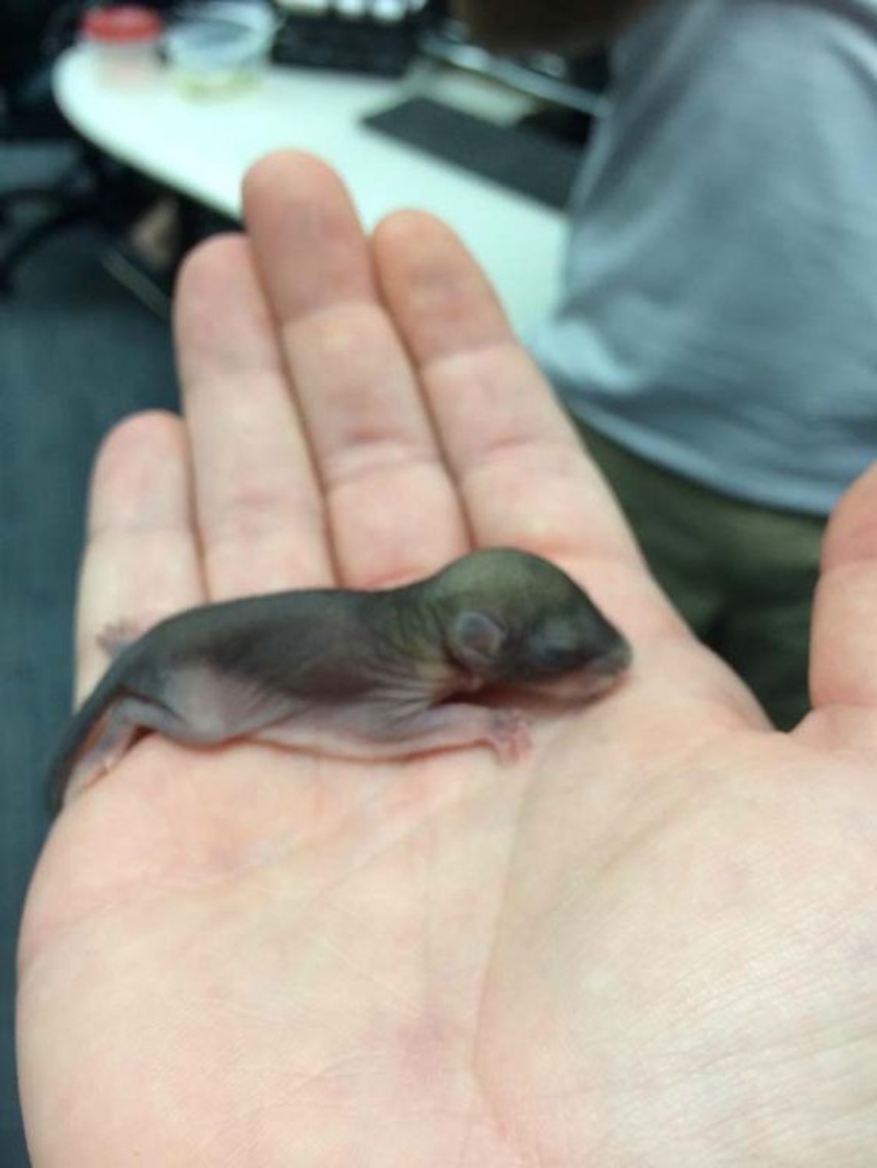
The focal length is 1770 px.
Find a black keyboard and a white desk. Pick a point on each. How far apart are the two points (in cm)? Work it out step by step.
Black keyboard: at (485, 148), depth ~ 257.8 cm
White desk: at (335, 136), depth ~ 256.8 cm
Offset in the image plane ~ 21.8 cm
Depth offset = 257.8 - 256.8 = 1.0 cm
Distance = sqrt(offset in the image plane**2 + depth offset**2) = sqrt(21.8**2 + 1.0**2) = 21.8 cm
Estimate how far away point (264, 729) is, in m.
1.67
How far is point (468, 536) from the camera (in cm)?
181.2
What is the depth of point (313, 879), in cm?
150.7
